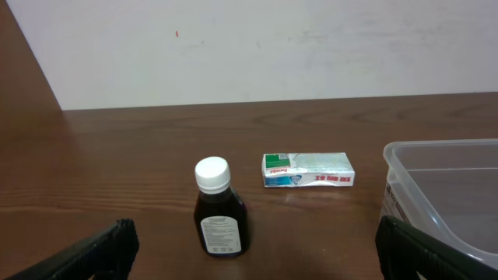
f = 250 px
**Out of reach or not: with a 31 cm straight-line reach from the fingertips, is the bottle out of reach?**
no

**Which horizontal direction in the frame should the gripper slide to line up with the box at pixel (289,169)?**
right

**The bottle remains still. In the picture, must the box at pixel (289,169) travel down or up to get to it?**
down

